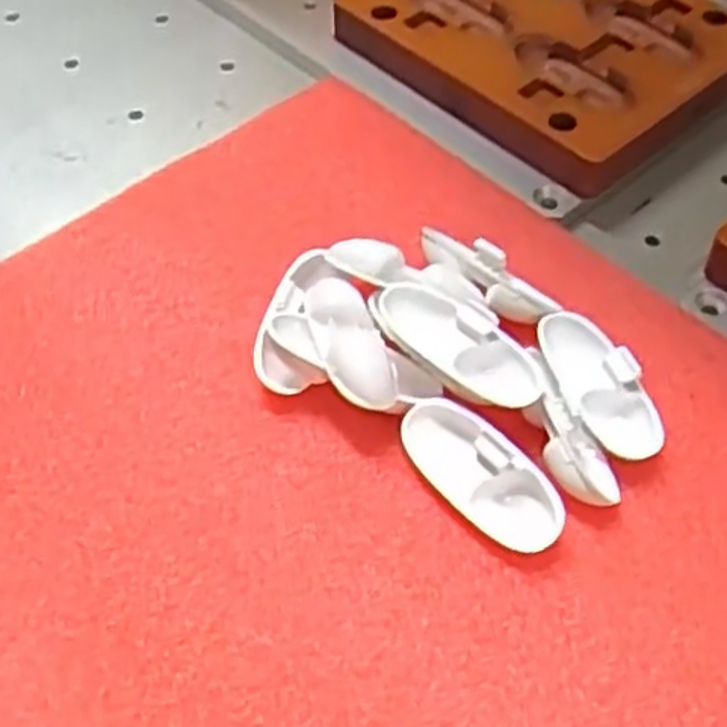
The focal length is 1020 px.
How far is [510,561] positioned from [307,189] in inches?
6.69

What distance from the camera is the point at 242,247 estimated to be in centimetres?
37.8

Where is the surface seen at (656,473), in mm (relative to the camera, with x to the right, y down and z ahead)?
(91, 34, 314)

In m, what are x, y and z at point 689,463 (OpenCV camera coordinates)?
(0.102, 0.031, 0.318)

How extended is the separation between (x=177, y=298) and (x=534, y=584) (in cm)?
16.0

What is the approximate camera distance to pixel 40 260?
0.378 meters

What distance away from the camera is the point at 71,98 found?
46.0 cm

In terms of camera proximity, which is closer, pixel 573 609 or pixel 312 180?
pixel 573 609

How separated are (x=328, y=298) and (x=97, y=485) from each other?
95 mm

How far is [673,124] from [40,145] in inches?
10.54

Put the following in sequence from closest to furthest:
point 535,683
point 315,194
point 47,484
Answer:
point 535,683, point 47,484, point 315,194

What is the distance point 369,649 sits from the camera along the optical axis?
0.285m

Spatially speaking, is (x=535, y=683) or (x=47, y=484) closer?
(x=535, y=683)

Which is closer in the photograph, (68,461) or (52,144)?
(68,461)

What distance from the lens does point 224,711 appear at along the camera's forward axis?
11.05 inches

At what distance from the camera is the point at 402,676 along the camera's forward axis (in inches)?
11.05

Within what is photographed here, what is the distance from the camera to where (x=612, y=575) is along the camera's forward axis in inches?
11.68

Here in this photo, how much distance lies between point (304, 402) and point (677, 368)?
12.5 cm

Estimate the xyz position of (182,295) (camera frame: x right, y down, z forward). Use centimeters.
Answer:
(-6.4, -2.4, 36.6)

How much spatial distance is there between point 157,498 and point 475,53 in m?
0.234

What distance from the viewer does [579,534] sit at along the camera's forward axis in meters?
0.304

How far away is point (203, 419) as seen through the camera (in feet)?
1.092

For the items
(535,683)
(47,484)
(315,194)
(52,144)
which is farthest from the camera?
(52,144)
